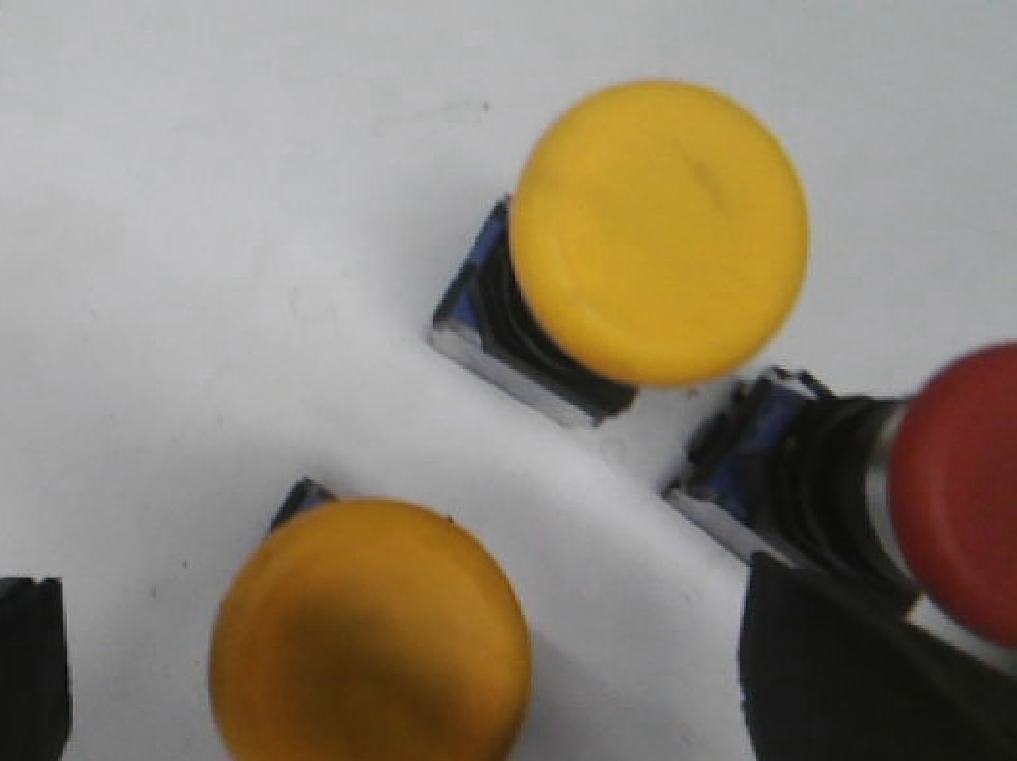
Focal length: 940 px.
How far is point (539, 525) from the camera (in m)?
0.191
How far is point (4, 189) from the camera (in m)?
0.186
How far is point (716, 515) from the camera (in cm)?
17.9
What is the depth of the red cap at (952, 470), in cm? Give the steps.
Actual span ≈ 3.2 cm
Edge pixels: (952, 364), (952, 615)
Apparent span = 615 - 364 = 251 px
Depth = focal length · actual span / apparent span = 940 · 3.2 / 251 = 12.0 cm
